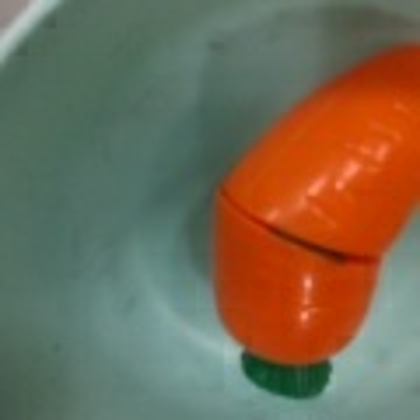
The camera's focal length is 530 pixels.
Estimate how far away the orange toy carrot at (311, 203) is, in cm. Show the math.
Actual span ≈ 3.0 cm
Edge pixels: (236, 171), (390, 238)
Span in pixels = √((390 − 236)² + (238 − 171)²) = 168 px
Depth = focal length × actual span ÷ span in pixels = 530 × 3.0 ÷ 168 = 9.5 cm
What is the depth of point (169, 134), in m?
0.116
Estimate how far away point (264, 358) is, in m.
0.115
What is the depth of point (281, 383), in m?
0.115
